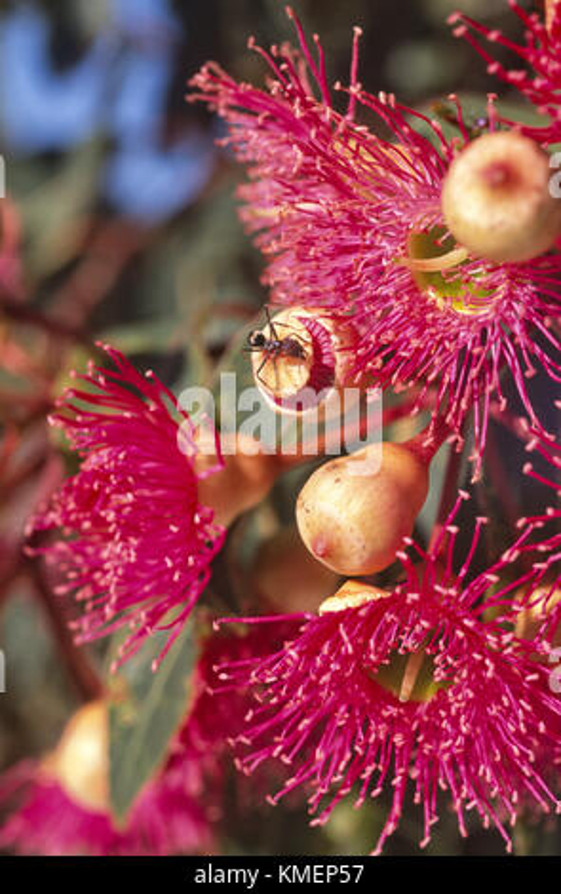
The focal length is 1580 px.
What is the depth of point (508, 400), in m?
0.17
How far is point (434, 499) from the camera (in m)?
0.17
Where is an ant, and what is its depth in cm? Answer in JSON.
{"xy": [274, 345], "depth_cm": 17.8}
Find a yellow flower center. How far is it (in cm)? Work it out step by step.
Position in the image: (444, 272)
Edge pixels: (411, 233), (480, 314)
Apparent size = √((480 − 411)² + (314 − 233)²) = 106 px
Physical size ≈ 1.2 cm
Distance = focal length × physical size / apparent size = 1580 × 1.2 / 106 = 17.9 cm
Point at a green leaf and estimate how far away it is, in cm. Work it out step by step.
Position in the image: (147, 714)
Edge pixels: (115, 816), (189, 622)
Apparent size = √((189 − 115)² + (816 − 622)²) = 208 px
Physical size ≈ 2.8 cm
Distance = focal length × physical size / apparent size = 1580 × 2.8 / 208 = 21.3 cm
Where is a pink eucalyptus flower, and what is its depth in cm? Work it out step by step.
Position in the image: (132, 508)
Edge pixels: (116, 352), (139, 645)
Apparent size = √((139 − 116)² + (645 − 352)²) = 294 px
Physical size ≈ 3.6 cm
Distance = focal length × physical size / apparent size = 1580 × 3.6 / 294 = 19.3 cm
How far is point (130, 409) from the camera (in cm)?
19.6
